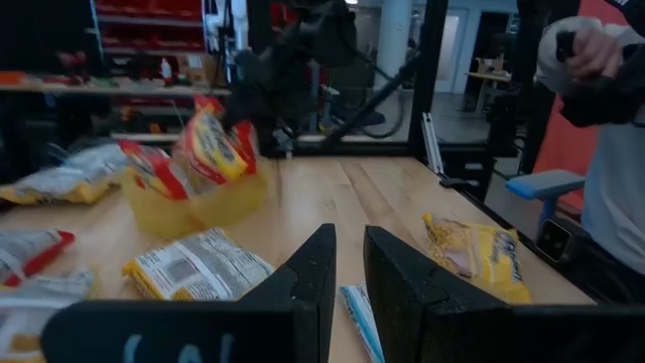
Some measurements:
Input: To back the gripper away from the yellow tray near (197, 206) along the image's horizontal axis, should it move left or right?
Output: right
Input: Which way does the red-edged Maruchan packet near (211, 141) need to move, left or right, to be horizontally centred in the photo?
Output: right
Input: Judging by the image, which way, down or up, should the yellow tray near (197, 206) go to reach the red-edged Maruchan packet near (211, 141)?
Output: up
